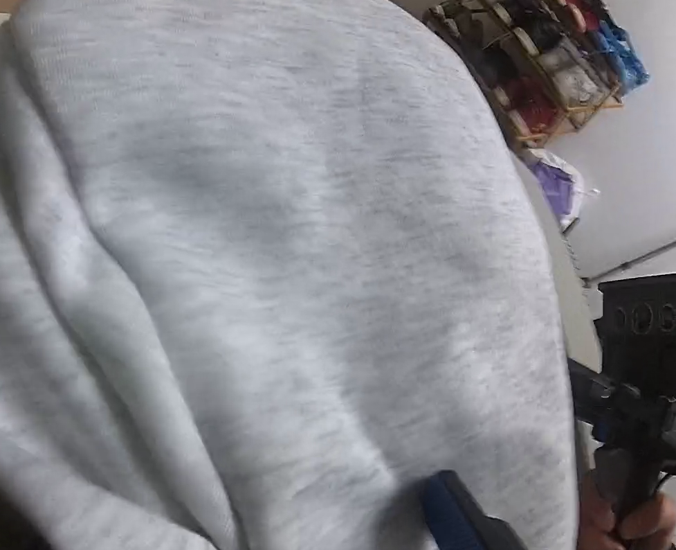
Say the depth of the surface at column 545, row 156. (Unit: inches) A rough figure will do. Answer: around 53 inches
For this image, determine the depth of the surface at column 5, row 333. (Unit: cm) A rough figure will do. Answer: around 7 centimeters
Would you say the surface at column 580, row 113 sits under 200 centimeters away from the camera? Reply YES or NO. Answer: YES
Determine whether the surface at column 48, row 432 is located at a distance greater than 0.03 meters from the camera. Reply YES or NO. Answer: YES
